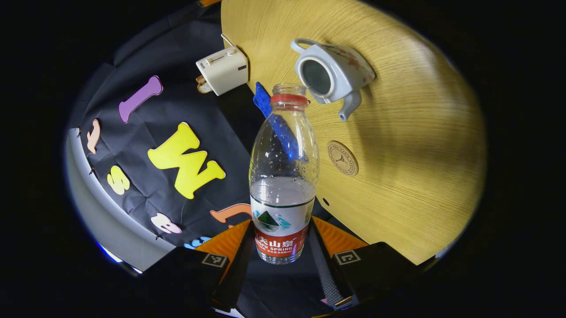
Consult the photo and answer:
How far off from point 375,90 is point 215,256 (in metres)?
0.24

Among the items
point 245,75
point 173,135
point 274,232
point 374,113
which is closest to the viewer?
point 274,232

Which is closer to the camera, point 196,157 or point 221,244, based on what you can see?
point 221,244

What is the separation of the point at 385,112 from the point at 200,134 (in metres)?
0.62

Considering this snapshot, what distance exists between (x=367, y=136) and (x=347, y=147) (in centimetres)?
6.8

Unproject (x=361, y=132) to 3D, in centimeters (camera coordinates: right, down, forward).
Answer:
(12.6, -5.4, 19.7)

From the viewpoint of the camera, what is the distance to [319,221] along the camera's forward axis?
0.411 ft

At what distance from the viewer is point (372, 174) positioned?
0.756ft

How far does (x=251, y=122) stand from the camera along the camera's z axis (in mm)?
559

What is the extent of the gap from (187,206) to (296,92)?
32.50 inches

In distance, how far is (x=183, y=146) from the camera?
0.51 meters

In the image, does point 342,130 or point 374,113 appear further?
point 342,130

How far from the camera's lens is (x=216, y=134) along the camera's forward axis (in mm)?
537

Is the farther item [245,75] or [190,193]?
[190,193]

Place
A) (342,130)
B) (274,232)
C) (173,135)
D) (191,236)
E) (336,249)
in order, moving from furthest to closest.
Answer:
(191,236) → (173,135) → (342,130) → (274,232) → (336,249)

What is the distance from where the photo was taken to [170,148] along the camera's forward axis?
49.4 cm

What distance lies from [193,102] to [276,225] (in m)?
0.64

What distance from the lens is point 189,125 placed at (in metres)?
0.50

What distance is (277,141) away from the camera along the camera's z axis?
97mm

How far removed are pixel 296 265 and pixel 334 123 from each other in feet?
3.00

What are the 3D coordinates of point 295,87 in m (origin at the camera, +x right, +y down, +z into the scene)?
(0.010, -0.065, 0.094)

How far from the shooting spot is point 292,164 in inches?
3.88

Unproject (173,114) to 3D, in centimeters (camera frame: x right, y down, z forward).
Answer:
(-49.2, -24.3, 45.9)
